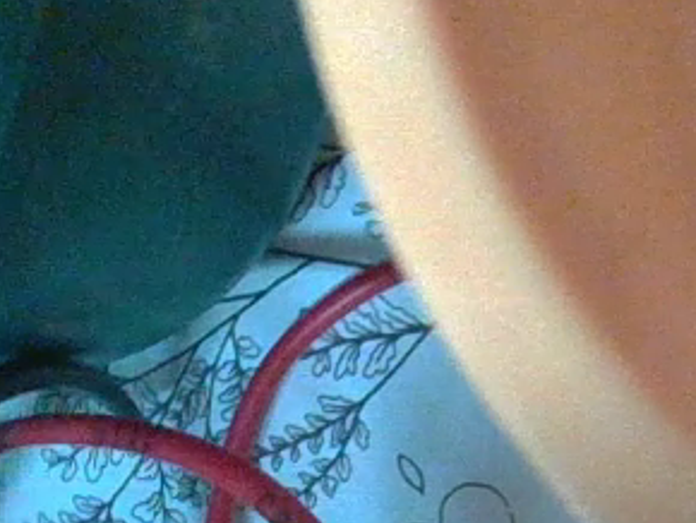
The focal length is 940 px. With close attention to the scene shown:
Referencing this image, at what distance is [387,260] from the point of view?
110 mm

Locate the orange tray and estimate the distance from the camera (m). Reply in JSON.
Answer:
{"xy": [615, 248], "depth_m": 0.044}

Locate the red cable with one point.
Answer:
[306,514]

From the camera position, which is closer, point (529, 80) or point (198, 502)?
point (529, 80)

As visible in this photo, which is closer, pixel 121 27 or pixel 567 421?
pixel 567 421

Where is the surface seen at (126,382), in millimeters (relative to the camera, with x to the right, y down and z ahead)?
(-30, 17, 127)

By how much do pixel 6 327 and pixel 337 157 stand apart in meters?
0.047

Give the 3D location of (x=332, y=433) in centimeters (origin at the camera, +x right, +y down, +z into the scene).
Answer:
(-0.2, 2.1, 11.3)

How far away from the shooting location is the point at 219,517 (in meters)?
0.117

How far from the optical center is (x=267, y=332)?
11.7 centimetres

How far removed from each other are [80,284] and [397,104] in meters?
0.050

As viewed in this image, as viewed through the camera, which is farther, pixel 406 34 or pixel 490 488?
pixel 490 488

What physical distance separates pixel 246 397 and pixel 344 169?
0.101 feet

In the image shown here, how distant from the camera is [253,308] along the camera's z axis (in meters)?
0.118

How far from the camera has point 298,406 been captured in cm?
11.5

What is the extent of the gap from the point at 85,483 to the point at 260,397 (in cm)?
3.2

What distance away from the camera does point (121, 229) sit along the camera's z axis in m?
0.081

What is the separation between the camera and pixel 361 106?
4.1cm

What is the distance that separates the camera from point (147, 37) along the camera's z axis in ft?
0.235
